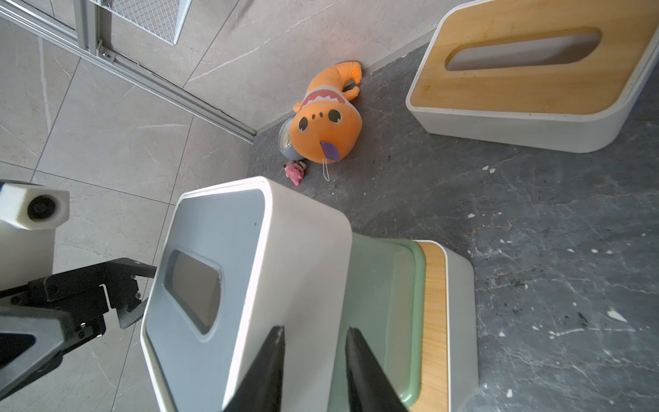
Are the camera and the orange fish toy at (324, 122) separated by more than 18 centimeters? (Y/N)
Y
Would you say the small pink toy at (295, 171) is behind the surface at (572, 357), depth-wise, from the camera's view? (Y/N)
Y
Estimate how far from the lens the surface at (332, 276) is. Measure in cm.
10.8 centimeters
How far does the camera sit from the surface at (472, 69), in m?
0.246 meters
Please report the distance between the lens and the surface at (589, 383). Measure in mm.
181 millimeters
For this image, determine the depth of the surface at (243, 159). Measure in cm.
79.9 centimeters
